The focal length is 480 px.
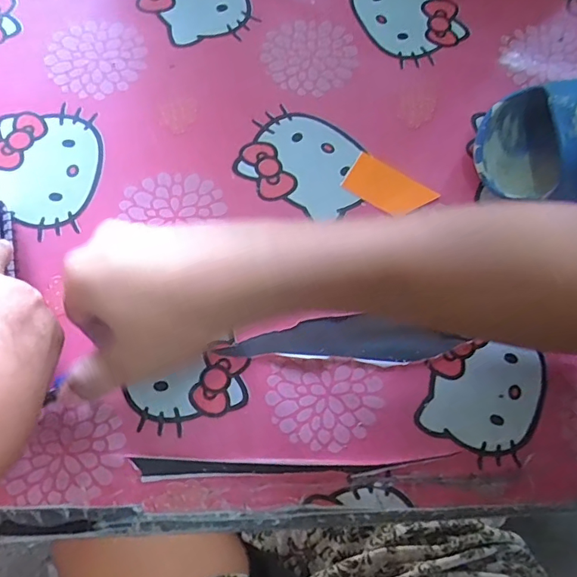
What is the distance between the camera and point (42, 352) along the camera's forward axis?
17.8 centimetres

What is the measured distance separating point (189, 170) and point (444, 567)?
0.352 meters

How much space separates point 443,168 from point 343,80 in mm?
94

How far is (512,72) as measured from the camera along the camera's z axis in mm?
344

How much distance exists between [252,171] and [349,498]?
0.208 meters

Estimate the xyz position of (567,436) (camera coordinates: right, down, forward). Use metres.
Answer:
(0.163, 0.086, 0.279)

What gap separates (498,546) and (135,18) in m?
0.496

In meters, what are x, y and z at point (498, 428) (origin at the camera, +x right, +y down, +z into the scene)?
(0.122, 0.082, 0.278)

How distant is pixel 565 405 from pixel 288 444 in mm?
167

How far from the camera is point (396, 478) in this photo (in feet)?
0.877

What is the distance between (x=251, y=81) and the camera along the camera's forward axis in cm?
33.1

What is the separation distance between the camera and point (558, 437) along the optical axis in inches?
10.95

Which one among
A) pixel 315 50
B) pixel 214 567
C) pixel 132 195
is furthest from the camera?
pixel 214 567

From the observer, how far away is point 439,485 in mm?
268

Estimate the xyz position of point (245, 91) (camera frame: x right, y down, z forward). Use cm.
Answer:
(-2.9, -13.6, 32.9)

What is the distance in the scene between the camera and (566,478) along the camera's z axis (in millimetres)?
272

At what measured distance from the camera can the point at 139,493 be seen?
259mm

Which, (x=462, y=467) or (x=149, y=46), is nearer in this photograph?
(x=462, y=467)

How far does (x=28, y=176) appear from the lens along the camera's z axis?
307 mm

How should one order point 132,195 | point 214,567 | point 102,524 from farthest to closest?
point 214,567 > point 132,195 > point 102,524

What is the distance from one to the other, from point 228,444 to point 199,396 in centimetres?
3.2

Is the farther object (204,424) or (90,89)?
(90,89)

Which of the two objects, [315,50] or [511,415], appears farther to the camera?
[315,50]
